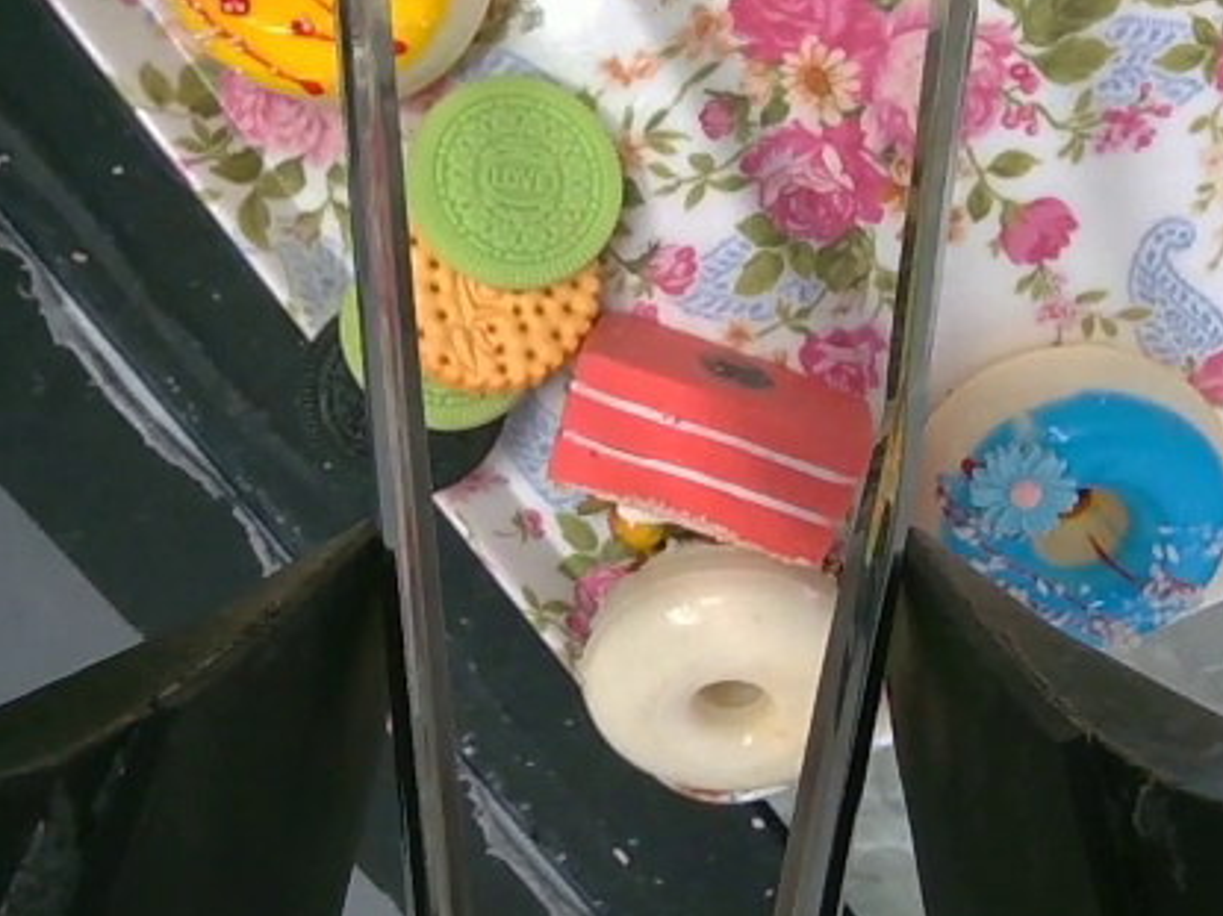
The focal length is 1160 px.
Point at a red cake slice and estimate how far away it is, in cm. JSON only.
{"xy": [711, 440], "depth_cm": 24.7}
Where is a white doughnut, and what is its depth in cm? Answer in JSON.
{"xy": [699, 664], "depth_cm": 25.8}
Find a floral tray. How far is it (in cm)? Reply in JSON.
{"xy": [1183, 184], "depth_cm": 24.1}
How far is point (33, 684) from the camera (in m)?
0.332
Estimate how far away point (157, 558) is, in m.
0.308
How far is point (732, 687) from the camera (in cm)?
27.1
